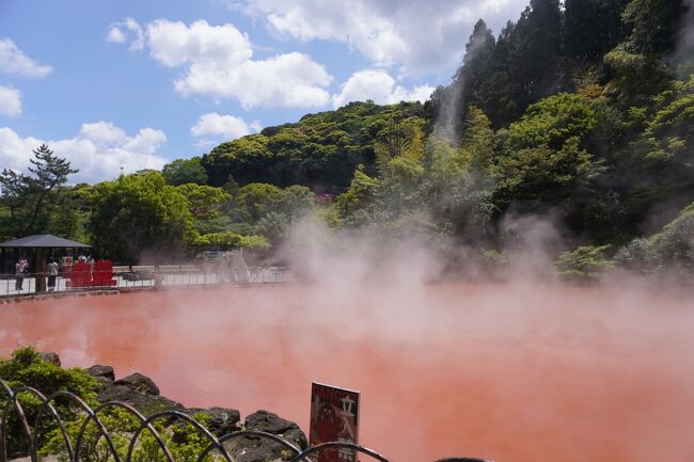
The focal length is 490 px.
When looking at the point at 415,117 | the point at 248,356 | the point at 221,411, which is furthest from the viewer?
the point at 415,117

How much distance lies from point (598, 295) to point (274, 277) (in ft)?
45.1

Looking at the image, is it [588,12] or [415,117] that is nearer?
[588,12]

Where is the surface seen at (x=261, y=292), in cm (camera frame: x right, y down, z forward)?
(-322, 232, 1822)

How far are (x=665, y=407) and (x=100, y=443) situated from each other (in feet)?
20.1

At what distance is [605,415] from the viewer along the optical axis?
5543 millimetres

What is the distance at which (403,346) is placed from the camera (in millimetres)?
8906

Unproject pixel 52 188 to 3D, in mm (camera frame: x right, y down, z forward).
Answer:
(-18537, -2691, 30688)

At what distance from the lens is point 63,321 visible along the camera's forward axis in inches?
454

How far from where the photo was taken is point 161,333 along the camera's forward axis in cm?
1038

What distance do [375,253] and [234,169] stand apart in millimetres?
35415

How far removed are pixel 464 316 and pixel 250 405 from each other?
7.63 meters

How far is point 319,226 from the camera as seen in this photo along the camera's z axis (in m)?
27.4

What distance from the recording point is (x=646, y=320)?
455 inches

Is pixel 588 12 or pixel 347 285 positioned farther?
pixel 588 12

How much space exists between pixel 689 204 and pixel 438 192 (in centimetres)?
1081

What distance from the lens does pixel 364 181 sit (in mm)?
29453

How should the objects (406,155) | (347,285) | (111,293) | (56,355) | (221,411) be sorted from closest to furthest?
1. (221,411)
2. (56,355)
3. (111,293)
4. (347,285)
5. (406,155)

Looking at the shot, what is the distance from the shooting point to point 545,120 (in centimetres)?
2634

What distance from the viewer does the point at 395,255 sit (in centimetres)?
2386

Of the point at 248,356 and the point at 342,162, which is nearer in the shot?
the point at 248,356

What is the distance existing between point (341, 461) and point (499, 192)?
2366 cm

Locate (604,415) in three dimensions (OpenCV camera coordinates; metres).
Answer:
(2.94, 2.10, 5.54)
